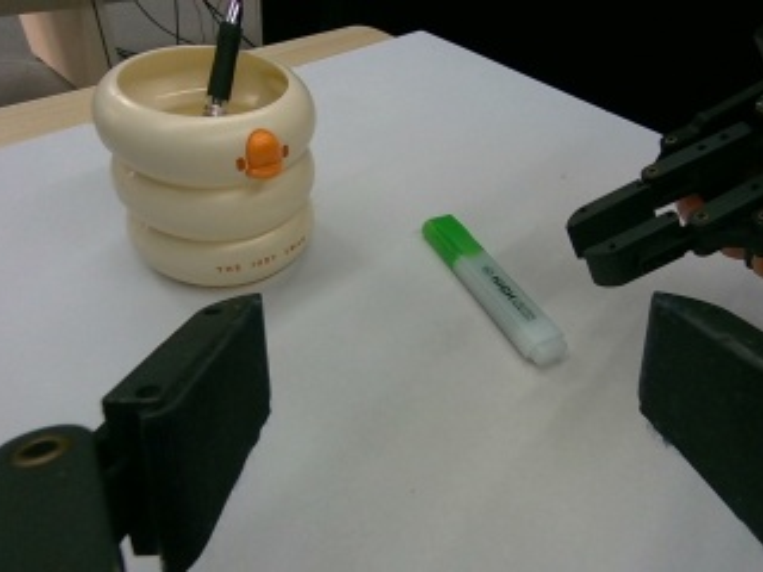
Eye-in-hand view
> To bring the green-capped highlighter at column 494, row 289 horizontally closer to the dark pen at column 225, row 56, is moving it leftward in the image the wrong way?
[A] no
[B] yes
[A] no
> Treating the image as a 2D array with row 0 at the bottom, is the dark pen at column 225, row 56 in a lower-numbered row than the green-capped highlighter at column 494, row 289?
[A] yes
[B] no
[B] no
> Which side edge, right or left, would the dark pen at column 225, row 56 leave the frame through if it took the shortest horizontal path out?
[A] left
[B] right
[A] left
